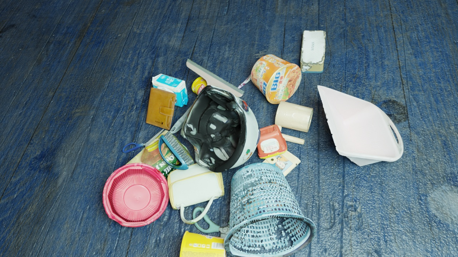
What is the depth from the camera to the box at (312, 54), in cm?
120.2
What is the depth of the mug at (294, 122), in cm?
104.8
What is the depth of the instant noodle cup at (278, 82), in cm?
111.7
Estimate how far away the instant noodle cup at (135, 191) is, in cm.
95.5
